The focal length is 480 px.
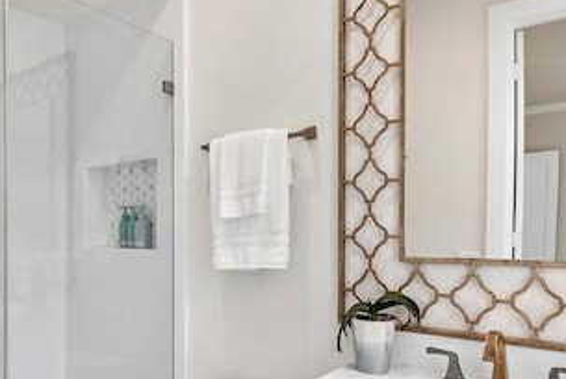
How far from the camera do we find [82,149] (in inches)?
78.9

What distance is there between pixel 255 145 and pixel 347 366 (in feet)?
2.51

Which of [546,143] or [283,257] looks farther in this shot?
[283,257]

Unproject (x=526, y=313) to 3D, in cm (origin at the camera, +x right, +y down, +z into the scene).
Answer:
(60, 31, 121)

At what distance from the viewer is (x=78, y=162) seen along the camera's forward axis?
1986 millimetres

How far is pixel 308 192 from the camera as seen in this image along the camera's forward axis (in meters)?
1.61

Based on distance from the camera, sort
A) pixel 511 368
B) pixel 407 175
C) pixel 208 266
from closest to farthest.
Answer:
pixel 511 368
pixel 407 175
pixel 208 266

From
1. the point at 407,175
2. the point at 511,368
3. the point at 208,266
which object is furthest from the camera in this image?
the point at 208,266

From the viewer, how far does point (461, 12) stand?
1398mm

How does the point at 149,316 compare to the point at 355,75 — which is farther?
the point at 149,316

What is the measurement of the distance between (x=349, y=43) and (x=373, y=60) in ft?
0.35

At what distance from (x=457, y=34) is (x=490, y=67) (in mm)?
136

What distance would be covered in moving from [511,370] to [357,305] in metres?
0.41

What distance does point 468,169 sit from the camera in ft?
4.41

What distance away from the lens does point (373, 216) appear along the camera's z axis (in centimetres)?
147

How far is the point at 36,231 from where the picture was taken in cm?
182

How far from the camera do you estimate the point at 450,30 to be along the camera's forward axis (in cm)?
141

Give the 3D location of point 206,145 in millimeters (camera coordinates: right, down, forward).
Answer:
(-294, -156, 1825)

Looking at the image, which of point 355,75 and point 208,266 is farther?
point 208,266

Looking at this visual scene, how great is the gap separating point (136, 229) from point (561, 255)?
1.54 metres

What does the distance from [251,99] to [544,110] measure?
0.94 metres

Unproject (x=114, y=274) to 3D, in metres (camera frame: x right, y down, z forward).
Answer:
(-0.73, 0.37, 1.98)

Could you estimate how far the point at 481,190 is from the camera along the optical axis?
4.33 ft
